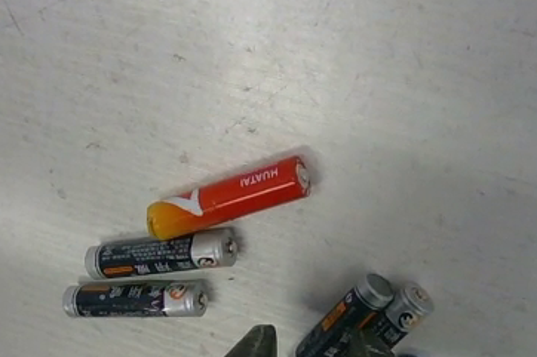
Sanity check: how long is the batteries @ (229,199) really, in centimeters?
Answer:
About 4.4 cm.
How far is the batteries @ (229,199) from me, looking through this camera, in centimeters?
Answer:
About 14.2 cm.
